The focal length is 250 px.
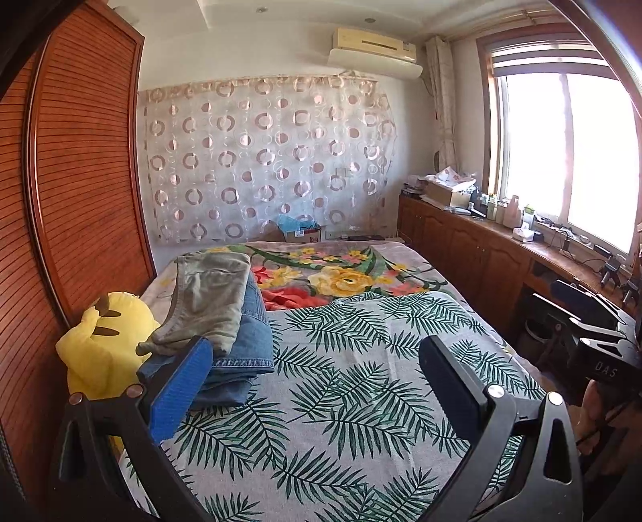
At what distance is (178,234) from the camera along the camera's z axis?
1.950 m

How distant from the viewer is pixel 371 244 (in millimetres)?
1576

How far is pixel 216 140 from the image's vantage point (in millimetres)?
1704

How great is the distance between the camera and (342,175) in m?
2.026

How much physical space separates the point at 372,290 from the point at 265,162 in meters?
1.421

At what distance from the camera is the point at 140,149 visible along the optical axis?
1560mm

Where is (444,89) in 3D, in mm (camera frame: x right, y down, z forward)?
(1112, -1552, 1492)

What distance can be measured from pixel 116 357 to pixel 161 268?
189.2cm

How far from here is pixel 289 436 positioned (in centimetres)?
25.9

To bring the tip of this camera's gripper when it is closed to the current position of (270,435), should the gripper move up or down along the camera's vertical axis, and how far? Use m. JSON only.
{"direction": "down", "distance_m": 0.174}

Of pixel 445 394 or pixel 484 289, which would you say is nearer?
pixel 445 394

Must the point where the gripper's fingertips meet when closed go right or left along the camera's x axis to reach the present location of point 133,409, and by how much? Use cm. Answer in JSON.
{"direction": "left", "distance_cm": 5.7}

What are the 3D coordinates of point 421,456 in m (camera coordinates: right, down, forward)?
(0.130, 0.227, 0.218)

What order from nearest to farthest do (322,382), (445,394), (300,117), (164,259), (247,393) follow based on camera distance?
1. (445,394)
2. (247,393)
3. (322,382)
4. (300,117)
5. (164,259)

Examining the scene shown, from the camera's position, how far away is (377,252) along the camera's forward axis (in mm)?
1466

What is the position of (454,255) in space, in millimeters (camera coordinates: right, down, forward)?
(1016, -105, 1608)

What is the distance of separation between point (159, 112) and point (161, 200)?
0.799 metres

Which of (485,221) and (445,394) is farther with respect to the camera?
(485,221)

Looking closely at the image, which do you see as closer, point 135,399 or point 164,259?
point 135,399

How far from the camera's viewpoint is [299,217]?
2119 mm

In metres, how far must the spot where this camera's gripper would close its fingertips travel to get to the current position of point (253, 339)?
0.201

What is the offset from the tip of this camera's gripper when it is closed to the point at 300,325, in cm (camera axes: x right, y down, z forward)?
(-2.8, 7.1, 34.1)

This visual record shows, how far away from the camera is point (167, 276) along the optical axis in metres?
1.051

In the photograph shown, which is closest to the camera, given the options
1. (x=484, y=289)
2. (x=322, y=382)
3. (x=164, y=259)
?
(x=322, y=382)

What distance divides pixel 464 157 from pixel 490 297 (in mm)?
1234

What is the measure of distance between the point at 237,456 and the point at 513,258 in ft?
5.079

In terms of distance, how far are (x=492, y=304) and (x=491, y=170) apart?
1066mm
